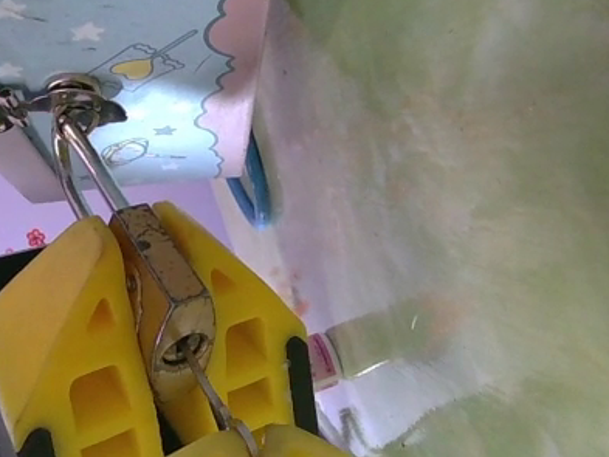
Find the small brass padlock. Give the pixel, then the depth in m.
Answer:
(160,292), 0.099 m

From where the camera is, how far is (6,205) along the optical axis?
651 millimetres

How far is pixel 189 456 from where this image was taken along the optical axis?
0.08 metres

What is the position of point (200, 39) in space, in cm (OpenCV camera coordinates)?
(-2.2, -4.0, 12.6)

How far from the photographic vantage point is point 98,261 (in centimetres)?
10.1

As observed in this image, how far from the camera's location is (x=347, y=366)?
0.30 metres

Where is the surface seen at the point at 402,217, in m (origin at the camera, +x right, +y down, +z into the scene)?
(0.027, -0.003, 0.172)

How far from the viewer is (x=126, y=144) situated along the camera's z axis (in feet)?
0.56

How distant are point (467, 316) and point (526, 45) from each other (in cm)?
7.6

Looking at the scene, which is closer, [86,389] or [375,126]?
[86,389]

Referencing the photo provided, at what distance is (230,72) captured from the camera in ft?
0.47

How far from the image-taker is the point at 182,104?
154mm

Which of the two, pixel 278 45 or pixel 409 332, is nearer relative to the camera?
pixel 409 332

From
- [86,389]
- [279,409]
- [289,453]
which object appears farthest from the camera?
[279,409]

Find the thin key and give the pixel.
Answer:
(222, 415)

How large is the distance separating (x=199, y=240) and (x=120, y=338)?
0.02 m

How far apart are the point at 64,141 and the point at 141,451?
0.238 ft

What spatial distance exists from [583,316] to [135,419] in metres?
0.08

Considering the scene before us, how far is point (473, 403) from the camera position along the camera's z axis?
0.17 meters
